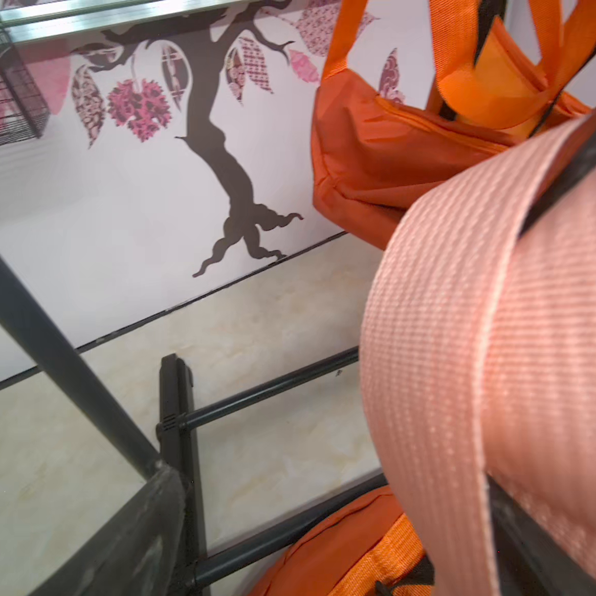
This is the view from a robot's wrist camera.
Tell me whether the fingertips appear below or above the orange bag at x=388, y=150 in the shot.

The fingertips appear below the orange bag at x=388, y=150 in the shot.

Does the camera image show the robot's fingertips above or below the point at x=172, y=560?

The robot's fingertips appear above the point at x=172, y=560 in the camera image.

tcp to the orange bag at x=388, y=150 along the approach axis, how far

27.2 cm ahead.

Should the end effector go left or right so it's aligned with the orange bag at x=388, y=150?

That's right.

